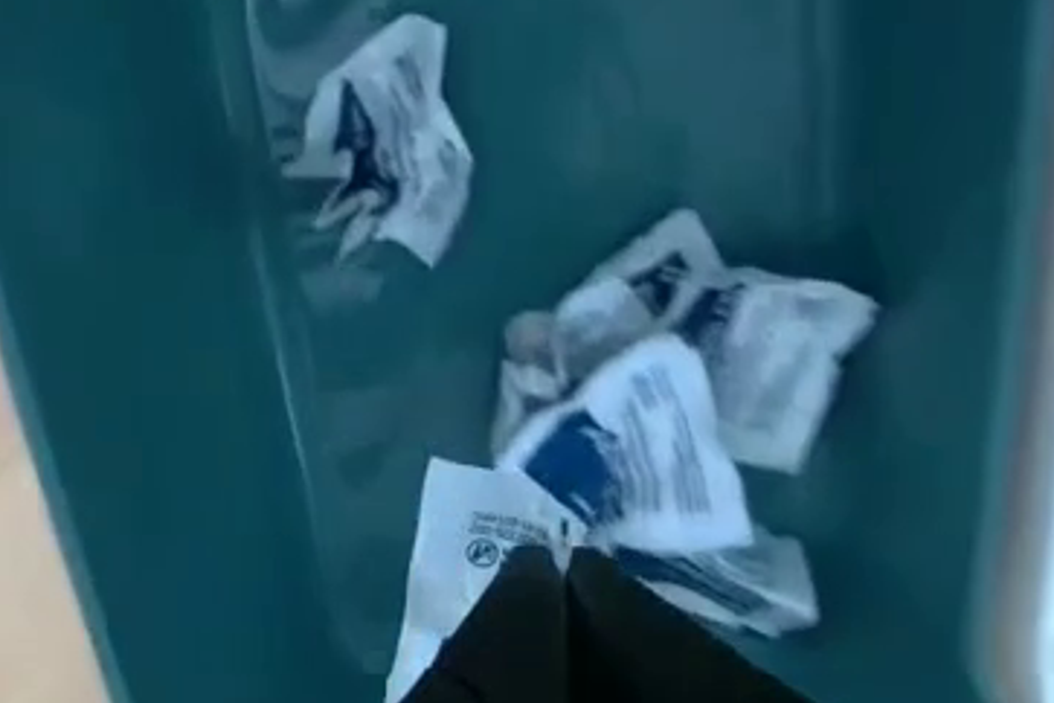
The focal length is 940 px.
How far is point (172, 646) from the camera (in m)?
0.156
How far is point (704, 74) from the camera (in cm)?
17.3
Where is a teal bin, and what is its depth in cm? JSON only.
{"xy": [750, 53], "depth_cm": 17.2}
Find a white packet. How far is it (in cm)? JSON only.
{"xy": [381, 140], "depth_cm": 17.2}
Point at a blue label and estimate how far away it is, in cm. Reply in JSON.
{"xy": [567, 466], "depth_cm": 18.9}
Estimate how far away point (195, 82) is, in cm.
16.5
